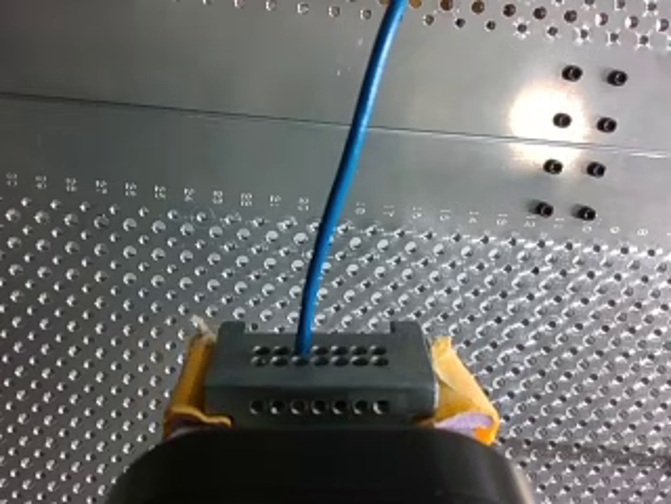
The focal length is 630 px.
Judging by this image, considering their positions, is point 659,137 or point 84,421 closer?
point 659,137

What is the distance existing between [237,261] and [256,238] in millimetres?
22

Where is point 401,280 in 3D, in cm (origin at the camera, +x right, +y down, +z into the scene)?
(4.8, 2.1, 45.8)

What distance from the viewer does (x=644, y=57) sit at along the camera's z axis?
423 millimetres

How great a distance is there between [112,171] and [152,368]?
14.9 centimetres

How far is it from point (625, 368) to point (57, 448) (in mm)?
441

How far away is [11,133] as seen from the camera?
1.370ft

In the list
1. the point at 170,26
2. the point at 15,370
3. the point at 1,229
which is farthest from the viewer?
the point at 15,370

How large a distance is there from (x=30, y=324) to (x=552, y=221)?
38.3cm

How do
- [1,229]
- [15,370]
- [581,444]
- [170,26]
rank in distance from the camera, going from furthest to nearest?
[581,444]
[15,370]
[1,229]
[170,26]

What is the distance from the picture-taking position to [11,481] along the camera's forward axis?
491 millimetres

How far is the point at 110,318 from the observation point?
1.498 ft

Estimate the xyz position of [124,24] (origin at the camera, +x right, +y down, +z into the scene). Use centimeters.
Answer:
(-13.4, -14.5, 40.2)

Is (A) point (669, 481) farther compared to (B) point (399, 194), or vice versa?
(A) point (669, 481)

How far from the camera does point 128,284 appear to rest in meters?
0.45

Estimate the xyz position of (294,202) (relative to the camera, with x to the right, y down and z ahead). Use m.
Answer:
(-0.029, -0.034, 0.439)

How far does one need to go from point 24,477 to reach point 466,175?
412 mm

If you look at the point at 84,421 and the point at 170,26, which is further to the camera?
the point at 84,421

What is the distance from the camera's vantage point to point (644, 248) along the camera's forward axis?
1.507 feet

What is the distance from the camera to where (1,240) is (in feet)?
1.43

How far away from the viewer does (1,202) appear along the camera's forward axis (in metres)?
0.43

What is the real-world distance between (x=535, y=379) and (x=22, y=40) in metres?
0.43

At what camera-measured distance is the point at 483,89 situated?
42.4 centimetres
